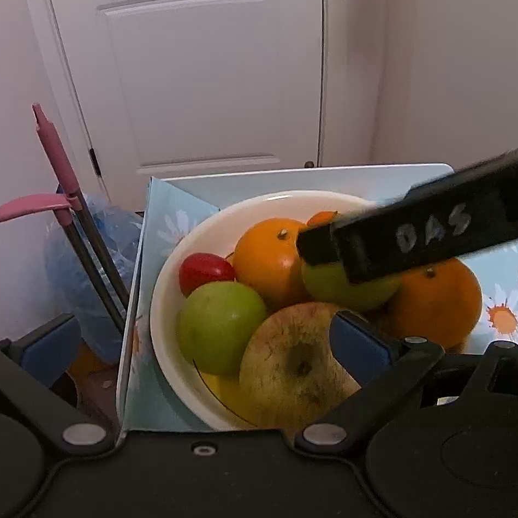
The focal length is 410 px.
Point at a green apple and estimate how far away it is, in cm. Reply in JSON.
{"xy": [220, 315], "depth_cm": 22.3}
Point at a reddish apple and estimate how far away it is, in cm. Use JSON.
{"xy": [202, 269], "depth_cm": 26.6}
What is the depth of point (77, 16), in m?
1.032
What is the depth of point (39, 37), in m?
1.055
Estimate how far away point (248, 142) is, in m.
1.339
